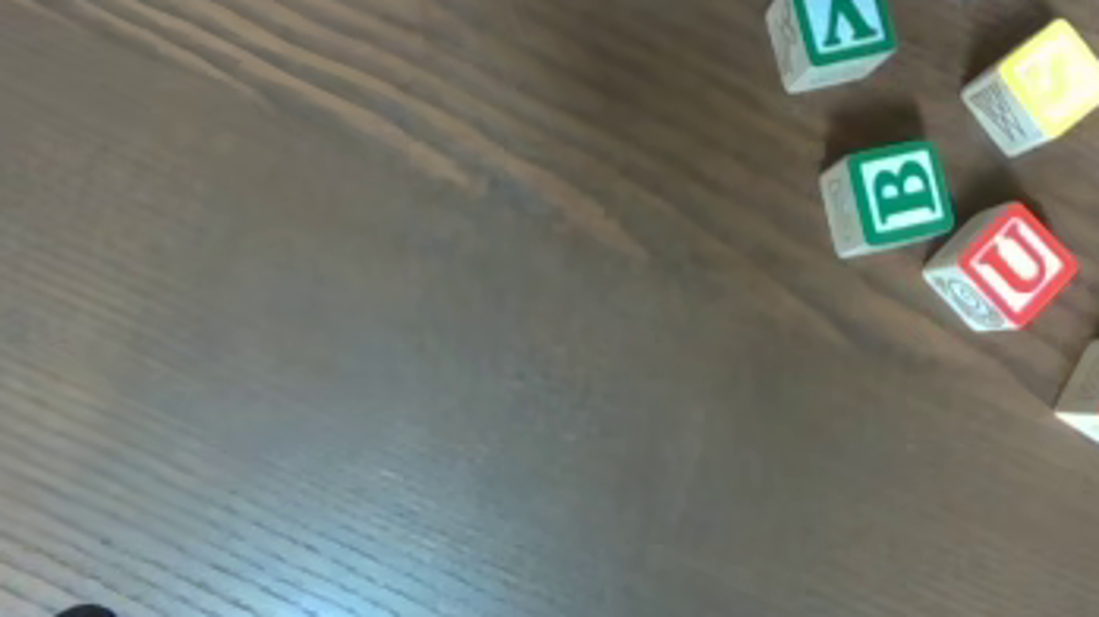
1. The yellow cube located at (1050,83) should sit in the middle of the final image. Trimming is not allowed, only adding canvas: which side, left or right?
right
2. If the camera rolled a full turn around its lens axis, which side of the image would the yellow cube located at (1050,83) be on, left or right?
right
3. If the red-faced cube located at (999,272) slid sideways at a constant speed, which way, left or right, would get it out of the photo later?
left
